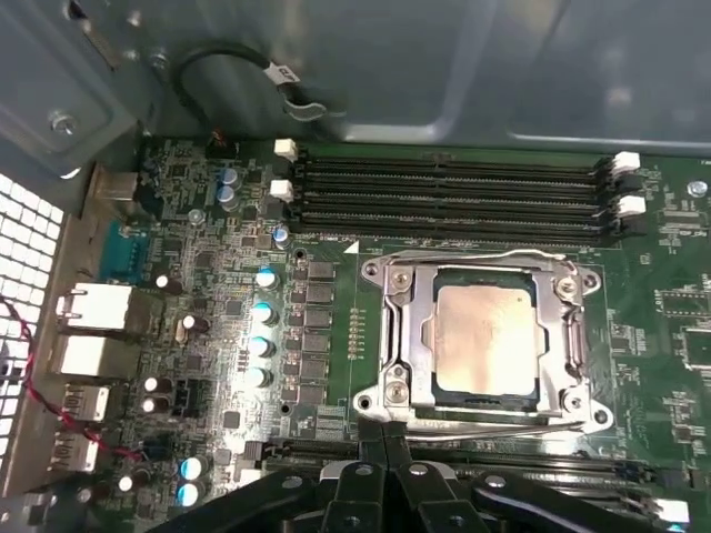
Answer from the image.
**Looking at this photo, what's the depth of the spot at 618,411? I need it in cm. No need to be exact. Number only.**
17

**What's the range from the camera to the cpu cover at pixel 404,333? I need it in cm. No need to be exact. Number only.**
18

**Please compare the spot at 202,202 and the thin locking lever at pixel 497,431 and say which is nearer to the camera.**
thin locking lever at pixel 497,431

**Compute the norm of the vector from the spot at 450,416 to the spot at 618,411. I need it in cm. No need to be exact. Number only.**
7

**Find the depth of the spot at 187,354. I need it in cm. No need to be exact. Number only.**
19

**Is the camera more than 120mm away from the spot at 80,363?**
Yes

